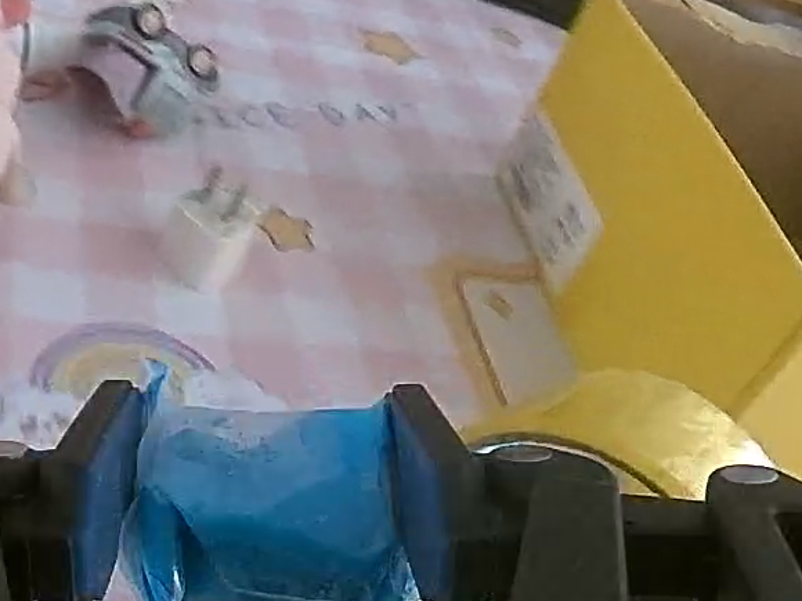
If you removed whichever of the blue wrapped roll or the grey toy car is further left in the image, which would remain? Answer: The blue wrapped roll.
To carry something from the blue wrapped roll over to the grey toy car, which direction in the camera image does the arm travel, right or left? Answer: Left.
